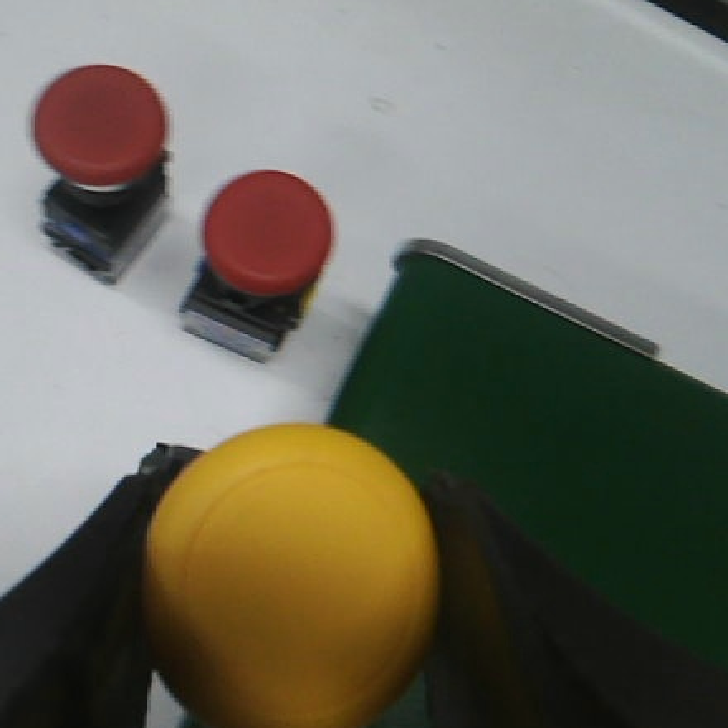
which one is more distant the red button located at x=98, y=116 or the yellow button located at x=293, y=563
the red button

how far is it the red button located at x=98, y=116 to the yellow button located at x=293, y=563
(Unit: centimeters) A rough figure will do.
approx. 17 cm

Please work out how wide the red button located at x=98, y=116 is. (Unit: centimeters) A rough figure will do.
approx. 4 cm

